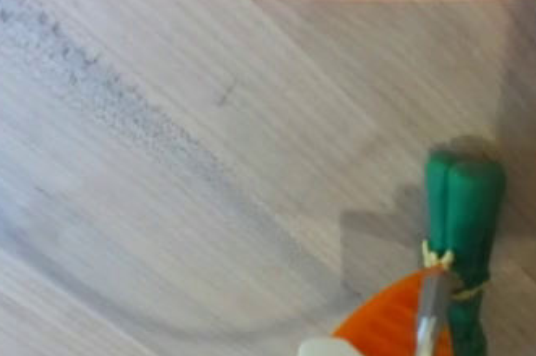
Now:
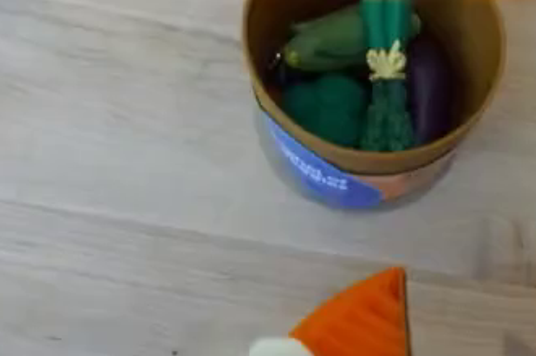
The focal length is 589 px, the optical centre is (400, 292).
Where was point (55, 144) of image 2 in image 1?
out of view
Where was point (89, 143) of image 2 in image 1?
out of view
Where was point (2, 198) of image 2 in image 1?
out of view
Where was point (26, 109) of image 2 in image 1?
out of view
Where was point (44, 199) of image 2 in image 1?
out of view
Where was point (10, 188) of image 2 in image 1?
out of view
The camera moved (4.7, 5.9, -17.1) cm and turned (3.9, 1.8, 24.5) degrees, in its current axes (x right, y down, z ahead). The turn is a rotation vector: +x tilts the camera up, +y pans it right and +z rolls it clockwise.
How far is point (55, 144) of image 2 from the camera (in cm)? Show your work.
Same point in image 1: out of view, so can't triangulate
Depth by eye ≈ 28.8 cm
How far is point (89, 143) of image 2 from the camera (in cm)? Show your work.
Same point in image 1: out of view, so can't triangulate
Depth by eye ≈ 29.0 cm
